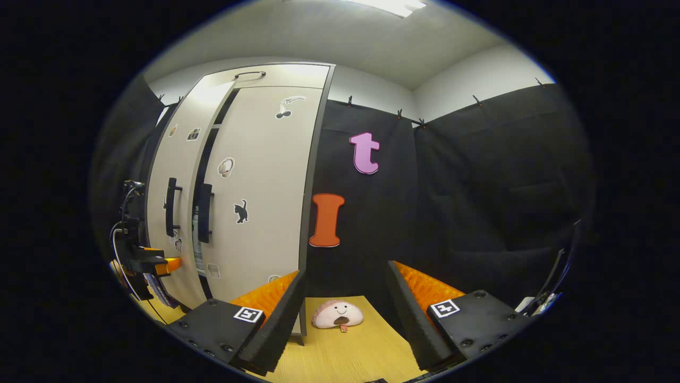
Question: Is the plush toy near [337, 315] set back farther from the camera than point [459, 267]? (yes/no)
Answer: No

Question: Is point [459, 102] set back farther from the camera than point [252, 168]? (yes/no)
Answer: Yes

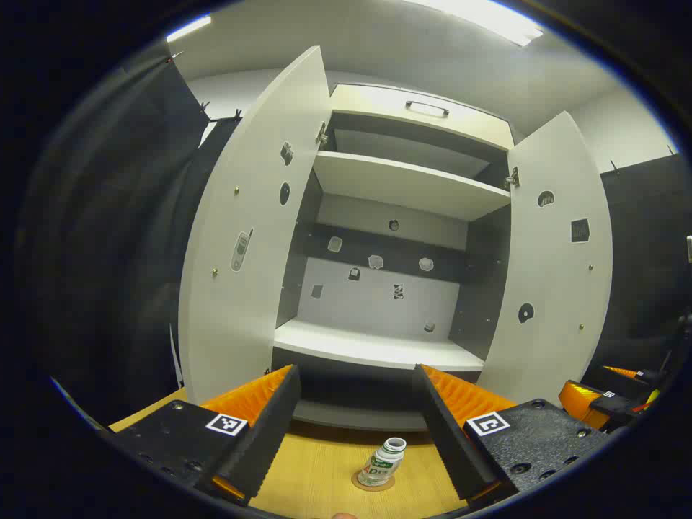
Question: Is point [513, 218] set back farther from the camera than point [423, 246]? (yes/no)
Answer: No

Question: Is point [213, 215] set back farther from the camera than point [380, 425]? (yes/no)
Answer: No

